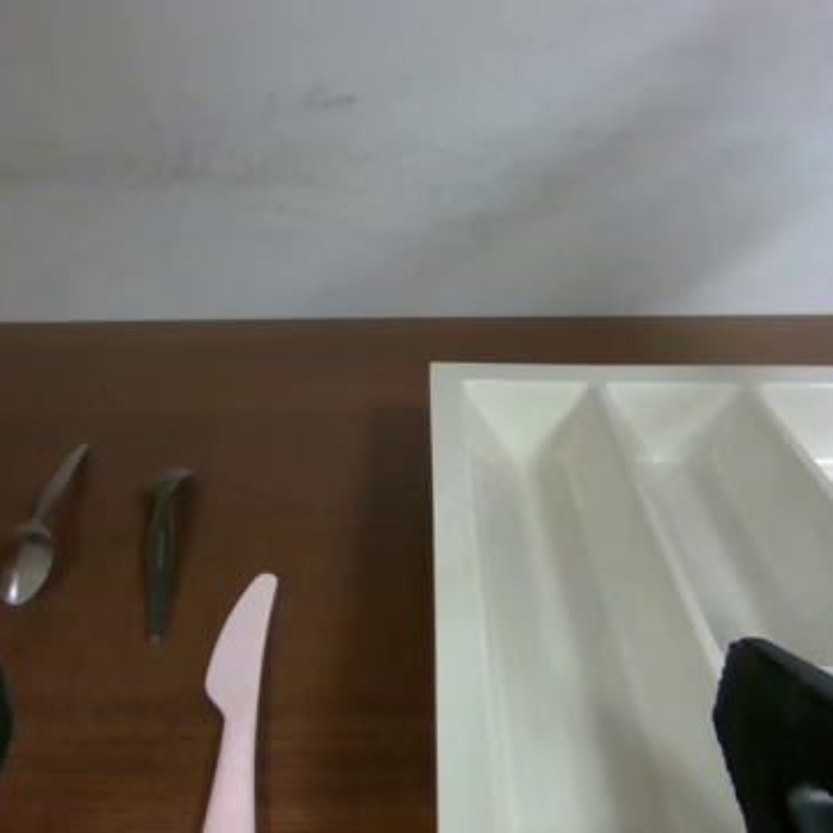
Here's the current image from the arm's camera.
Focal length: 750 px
Input: Is the shiny metal spoon near x=28, y=568 inside a full-height crop that spans from the image's right edge to the gripper?
Output: no
Input: A lid slides in horizontally and hides the shiny metal spoon near x=28, y=568 only after hiding the white knife near x=234, y=674. From which side of the image does it enter: right or left?
Output: right
